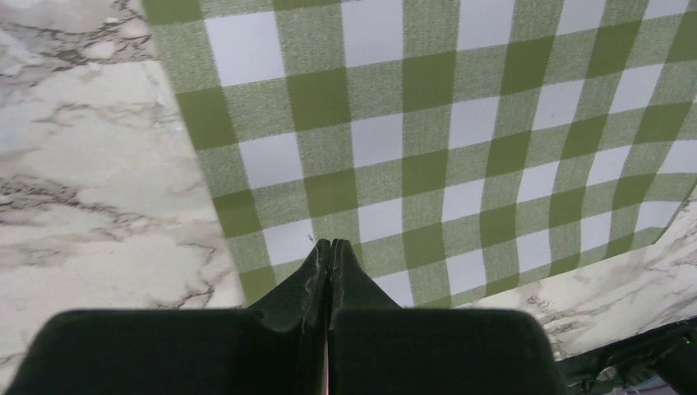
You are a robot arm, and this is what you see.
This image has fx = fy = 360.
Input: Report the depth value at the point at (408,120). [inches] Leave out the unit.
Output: 6.6
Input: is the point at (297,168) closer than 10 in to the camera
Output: Yep
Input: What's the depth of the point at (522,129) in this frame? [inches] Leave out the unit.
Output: 7.5
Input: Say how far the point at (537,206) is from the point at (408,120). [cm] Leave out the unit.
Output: 11.3
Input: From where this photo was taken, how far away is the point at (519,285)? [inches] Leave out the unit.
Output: 9.3
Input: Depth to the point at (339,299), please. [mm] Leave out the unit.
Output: 83
